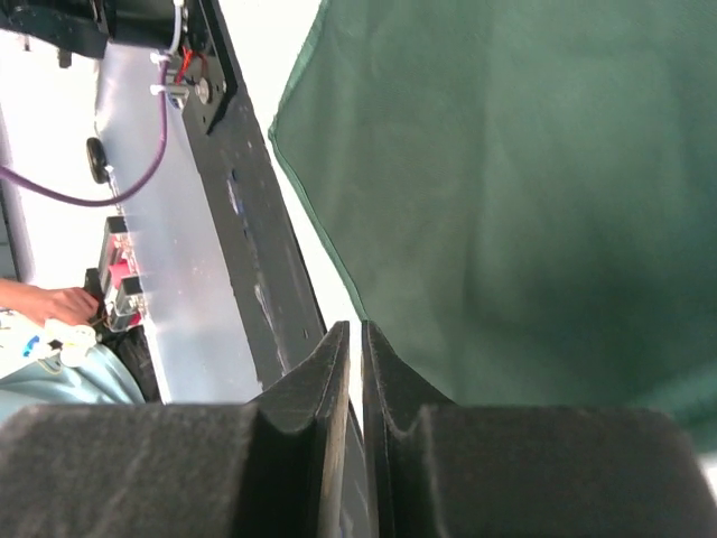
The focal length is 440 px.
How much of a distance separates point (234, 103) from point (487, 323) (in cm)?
26.2

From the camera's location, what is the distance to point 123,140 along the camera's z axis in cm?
64.0

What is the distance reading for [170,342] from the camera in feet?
2.000

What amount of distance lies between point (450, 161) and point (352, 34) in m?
0.088

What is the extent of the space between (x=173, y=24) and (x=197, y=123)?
80 millimetres

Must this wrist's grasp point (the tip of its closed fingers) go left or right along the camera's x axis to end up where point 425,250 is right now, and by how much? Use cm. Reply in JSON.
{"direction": "right", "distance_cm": 3.1}

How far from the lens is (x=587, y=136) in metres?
0.136

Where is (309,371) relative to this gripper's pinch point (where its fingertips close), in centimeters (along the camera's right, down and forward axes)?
(-1.0, 0.3, -4.9)

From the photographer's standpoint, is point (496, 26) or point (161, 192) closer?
point (496, 26)

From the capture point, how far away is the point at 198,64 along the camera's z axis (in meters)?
0.357

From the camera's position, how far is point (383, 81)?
0.200 m

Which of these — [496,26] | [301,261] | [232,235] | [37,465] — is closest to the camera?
[37,465]

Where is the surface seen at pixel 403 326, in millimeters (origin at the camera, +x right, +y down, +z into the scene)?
(22, 26, 217)

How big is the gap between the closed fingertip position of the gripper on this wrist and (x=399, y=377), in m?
0.053

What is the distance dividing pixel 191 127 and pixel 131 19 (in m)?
0.100

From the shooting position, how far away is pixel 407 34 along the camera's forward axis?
18.5 cm

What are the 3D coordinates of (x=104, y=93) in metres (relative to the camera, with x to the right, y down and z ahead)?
(-0.403, -0.285, 0.690)

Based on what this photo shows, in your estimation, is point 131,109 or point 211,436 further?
point 131,109

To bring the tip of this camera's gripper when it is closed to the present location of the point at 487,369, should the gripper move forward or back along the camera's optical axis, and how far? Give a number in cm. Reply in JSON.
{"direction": "forward", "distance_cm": 3.0}

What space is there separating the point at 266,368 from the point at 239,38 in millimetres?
247

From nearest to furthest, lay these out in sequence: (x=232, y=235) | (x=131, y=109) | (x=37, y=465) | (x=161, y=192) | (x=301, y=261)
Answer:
(x=37, y=465), (x=301, y=261), (x=232, y=235), (x=161, y=192), (x=131, y=109)

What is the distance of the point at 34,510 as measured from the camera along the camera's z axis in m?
0.030

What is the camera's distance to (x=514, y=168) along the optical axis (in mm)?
157

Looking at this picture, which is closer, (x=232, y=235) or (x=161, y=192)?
(x=232, y=235)

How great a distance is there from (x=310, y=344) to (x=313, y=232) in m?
0.159

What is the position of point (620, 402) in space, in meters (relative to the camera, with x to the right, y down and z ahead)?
(0.083, 0.041, 0.139)

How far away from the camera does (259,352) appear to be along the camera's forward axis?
36.6 cm
